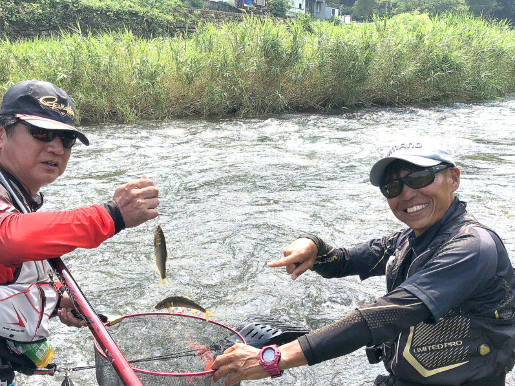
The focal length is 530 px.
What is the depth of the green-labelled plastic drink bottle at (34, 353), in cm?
314.3
